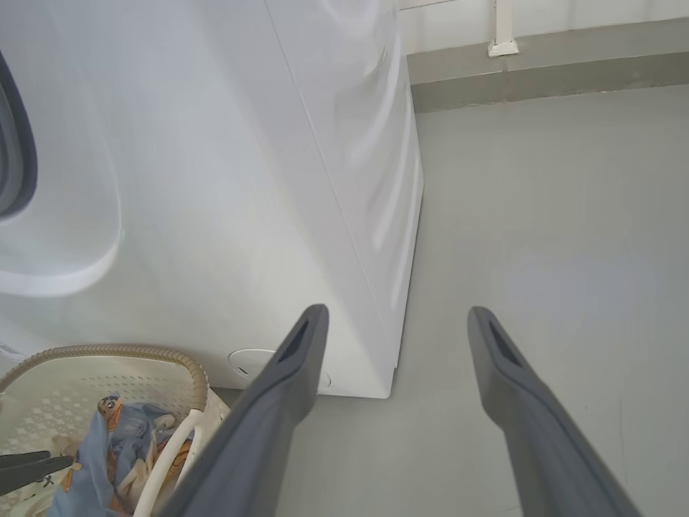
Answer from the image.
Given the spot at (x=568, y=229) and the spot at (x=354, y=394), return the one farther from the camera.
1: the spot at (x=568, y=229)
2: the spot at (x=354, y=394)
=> 1
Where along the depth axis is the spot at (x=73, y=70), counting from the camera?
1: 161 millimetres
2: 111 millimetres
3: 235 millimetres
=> 1
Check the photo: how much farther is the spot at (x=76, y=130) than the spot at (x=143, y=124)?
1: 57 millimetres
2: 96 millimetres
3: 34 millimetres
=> 3
